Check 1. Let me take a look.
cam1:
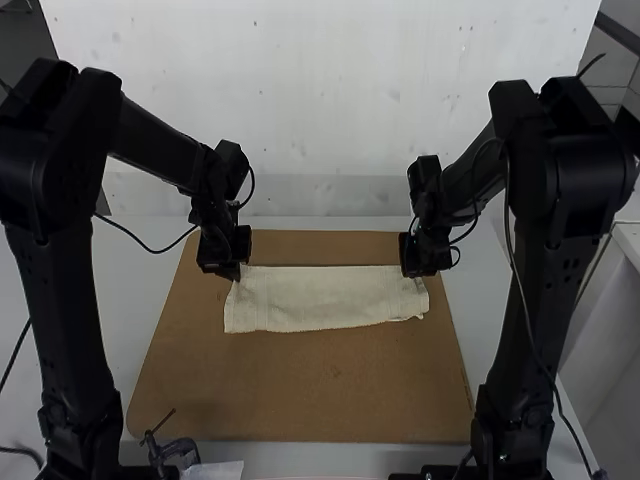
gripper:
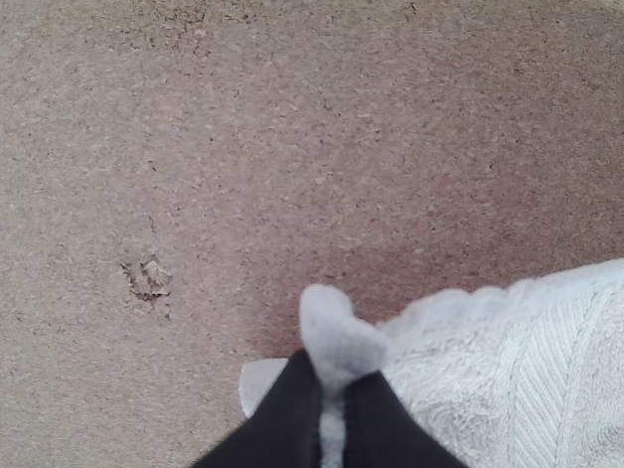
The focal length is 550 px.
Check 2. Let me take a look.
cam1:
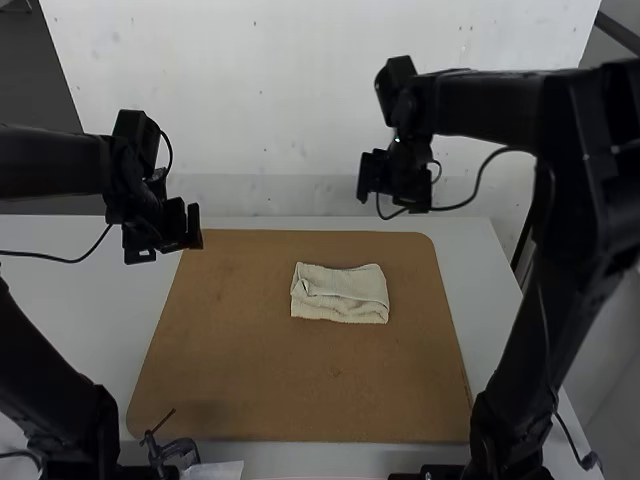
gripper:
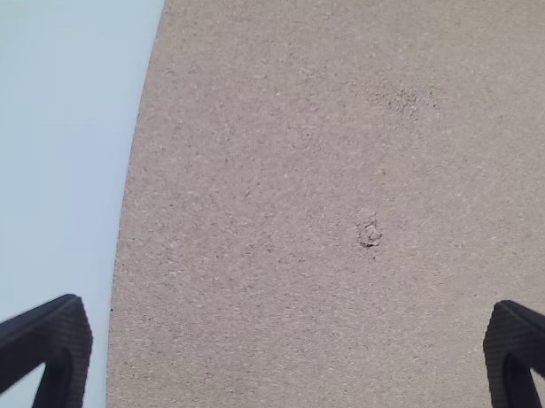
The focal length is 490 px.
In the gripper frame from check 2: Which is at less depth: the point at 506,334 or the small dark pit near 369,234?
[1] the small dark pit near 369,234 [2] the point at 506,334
2

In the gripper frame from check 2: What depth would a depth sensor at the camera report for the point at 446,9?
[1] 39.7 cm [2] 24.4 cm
2

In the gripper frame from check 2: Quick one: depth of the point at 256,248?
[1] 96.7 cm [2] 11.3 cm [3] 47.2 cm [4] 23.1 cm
4

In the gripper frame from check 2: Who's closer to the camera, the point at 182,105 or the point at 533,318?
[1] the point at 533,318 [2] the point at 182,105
1

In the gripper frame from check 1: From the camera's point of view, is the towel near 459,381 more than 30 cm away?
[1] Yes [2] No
2

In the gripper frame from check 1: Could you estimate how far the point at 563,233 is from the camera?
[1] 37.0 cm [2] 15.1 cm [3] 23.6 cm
2

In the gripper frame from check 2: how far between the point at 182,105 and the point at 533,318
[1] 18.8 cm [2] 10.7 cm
1

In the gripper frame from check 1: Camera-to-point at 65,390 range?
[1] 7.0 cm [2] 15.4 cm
2

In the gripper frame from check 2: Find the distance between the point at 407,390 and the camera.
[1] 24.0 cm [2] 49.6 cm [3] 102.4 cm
1

